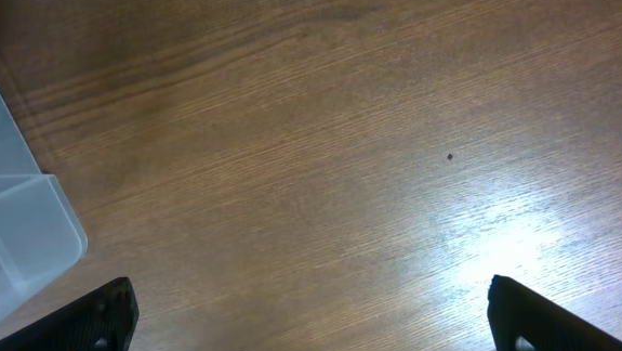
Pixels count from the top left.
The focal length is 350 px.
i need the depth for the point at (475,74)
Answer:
~0.282 meters.
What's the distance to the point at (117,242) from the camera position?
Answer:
~0.288 meters.
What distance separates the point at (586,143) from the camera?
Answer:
~0.291 meters.
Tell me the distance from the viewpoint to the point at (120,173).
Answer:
~0.281 meters.
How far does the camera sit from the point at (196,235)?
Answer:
~0.289 meters.
